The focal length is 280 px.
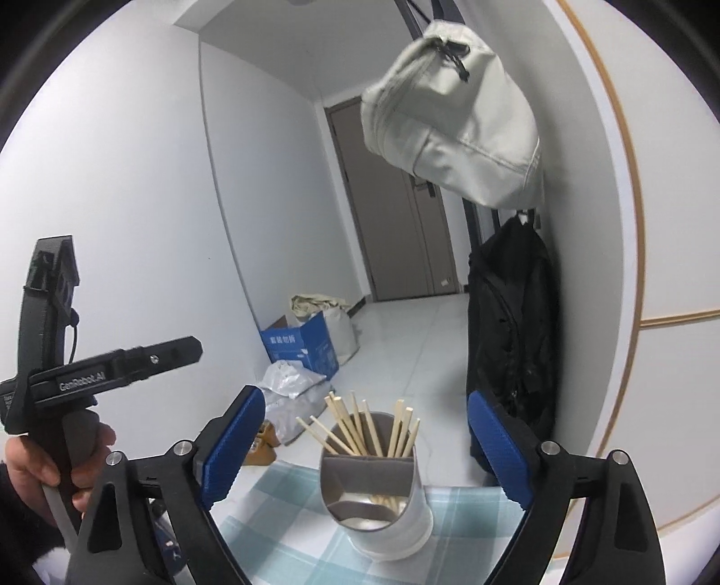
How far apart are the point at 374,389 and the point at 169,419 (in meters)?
0.998

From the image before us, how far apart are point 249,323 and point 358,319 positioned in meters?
1.160

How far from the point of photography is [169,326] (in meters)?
0.956

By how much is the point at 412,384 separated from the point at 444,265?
1386mm

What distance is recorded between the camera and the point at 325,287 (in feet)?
7.055

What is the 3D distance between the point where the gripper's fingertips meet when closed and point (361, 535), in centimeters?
21.5

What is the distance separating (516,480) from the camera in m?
0.065

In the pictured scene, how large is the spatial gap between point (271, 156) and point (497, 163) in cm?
184.6

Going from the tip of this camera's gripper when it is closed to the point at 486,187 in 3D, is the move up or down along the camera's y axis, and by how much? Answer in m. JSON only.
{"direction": "up", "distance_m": 0.176}

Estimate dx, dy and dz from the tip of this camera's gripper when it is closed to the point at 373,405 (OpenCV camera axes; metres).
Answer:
(0.024, 0.395, 1.118)

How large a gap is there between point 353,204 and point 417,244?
0.714 metres

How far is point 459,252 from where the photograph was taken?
2293 mm

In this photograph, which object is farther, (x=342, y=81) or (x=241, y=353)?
(x=342, y=81)

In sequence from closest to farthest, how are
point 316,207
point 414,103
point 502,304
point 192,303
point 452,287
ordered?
point 414,103 < point 502,304 < point 192,303 < point 316,207 < point 452,287

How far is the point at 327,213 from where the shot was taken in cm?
226.0

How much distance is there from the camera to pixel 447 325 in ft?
6.156

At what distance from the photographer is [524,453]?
2.67 inches

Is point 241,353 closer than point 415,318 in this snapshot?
Yes

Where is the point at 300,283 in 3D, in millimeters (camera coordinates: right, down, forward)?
(-464, -205, 1862)

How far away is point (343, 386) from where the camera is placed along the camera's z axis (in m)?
1.467

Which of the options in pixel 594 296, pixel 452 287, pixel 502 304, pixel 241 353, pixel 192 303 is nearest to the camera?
pixel 594 296

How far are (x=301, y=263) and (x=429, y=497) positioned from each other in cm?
175.9

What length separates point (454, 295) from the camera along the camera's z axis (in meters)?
2.400

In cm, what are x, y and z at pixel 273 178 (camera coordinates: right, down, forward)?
(-64.3, -90.8, 164.3)

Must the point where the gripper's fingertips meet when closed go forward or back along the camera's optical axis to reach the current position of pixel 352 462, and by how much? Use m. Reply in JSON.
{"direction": "forward", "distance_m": 0.145}

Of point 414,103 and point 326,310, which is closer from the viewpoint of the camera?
point 414,103

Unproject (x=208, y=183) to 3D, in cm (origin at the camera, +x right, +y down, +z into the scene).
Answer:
(-83.3, -67.2, 115.2)
